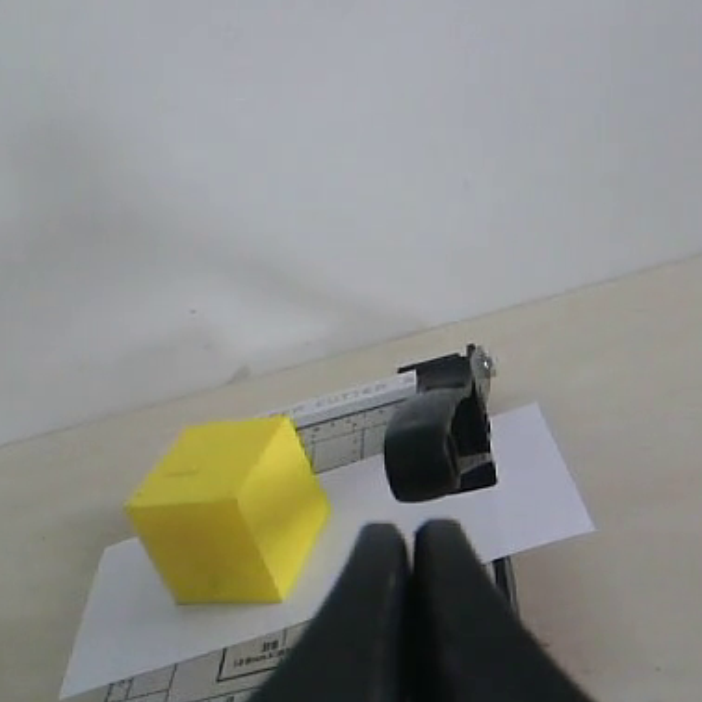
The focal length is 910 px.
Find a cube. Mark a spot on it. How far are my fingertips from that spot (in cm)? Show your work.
Where the fingertips would meet: at (409, 584), depth: about 12.0 cm
Cube: at (227, 515), depth: about 40.1 cm
Forward = object depth - fingertip depth = 40.1 - 12.0 = 28.1 cm
Right of the fingertips: about -8.1 cm
Down from the fingertips: about 4.4 cm
Total distance = sqrt(forward^2 + right^2 + down^2) = sqrt(28.1^2 + (-8.1)^2 + 4.4^2) = 29.6 cm
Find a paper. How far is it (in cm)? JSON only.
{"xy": [132, 632], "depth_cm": 43.7}
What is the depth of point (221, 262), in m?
0.672
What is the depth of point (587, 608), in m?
0.410
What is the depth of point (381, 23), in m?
0.583
